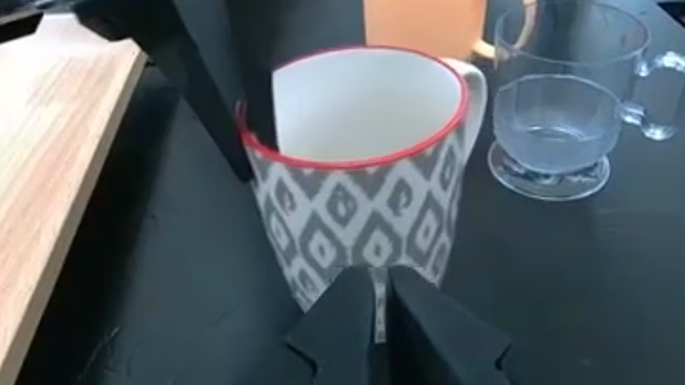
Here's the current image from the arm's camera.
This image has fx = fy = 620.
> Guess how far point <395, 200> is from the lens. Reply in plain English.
The distance from the camera to point <395, 200> is 7.2 inches.
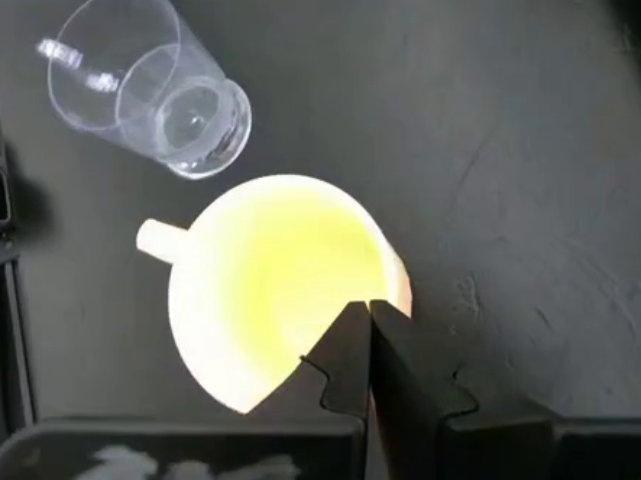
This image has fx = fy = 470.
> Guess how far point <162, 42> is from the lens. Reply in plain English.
The distance from the camera to point <162, 42> is 10.3 inches.
